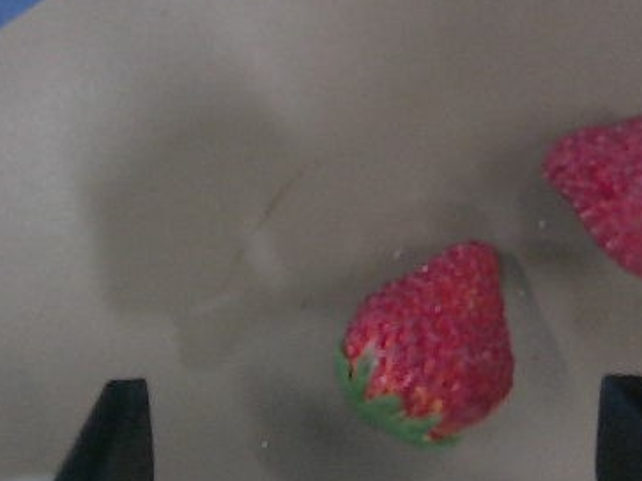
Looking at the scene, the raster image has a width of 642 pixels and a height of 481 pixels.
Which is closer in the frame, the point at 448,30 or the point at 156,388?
the point at 448,30

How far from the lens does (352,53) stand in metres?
0.15

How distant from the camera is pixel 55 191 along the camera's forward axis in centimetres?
16.0

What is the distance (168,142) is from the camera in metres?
0.16

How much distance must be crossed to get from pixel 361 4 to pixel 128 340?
8.2cm

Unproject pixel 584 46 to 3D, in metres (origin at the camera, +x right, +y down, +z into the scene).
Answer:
(0.049, -0.036, 0.152)

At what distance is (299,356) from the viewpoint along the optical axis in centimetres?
17.3

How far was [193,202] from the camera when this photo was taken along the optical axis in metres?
0.16

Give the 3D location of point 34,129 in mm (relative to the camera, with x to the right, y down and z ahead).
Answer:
(-54, -21, 156)

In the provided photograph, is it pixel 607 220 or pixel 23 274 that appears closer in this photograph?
pixel 607 220

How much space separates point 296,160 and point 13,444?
88 mm

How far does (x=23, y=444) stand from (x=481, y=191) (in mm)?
110

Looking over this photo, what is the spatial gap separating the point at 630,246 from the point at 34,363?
0.12 metres

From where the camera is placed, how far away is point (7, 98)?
154 mm

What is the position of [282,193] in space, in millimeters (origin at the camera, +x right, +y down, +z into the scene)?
(-8, -9, 161)

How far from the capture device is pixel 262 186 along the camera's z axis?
6.31 inches

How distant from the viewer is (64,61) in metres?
0.15

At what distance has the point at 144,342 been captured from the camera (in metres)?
0.17

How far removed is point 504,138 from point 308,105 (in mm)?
38
